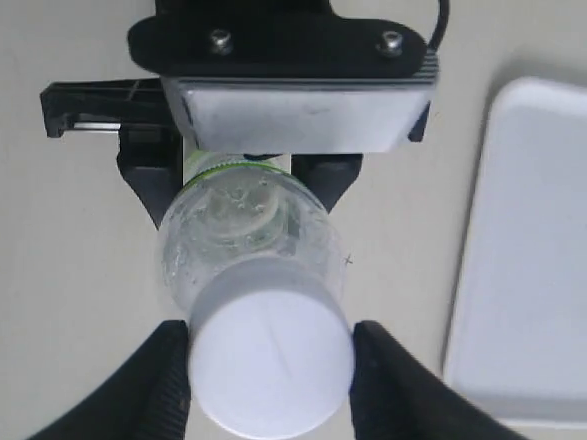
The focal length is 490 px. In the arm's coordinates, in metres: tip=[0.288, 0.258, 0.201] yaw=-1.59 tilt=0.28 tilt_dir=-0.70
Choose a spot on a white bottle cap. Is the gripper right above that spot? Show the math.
White bottle cap: pixel (269, 361)
Spot straight below the gripper: (203, 224)
Gap right in the picture ≈ -0.005 m (measured in the arm's xy plane; from this camera angle, the point appears right of the landing spot)
Gap up in the picture ≈ 0.009 m (measured in the arm's xy plane; from this camera angle, the point appears below the landing spot)
Picture right, in the arm's axes = (cos(yaw), sin(yaw)) = (cos(-1.59), sin(-1.59)) = (-0.019, -1.000)
Picture up, in the arm's axes = (-sin(yaw), cos(yaw)) = (1.000, -0.019)
Move = gap right × picture right + gap up × picture up = -0.005 × (-0.019, -1.000) + 0.009 × (1.000, -0.019) = (0.009, 0.005) m
Target = tip + move = (0.288, 0.258) + (0.009, 0.005) = (0.297, 0.263) m
Distance to move = √(0.009² + 0.005²) = 0.010 m
Lined up (within 0.02 m)? 0.010 < 0.02, so yes
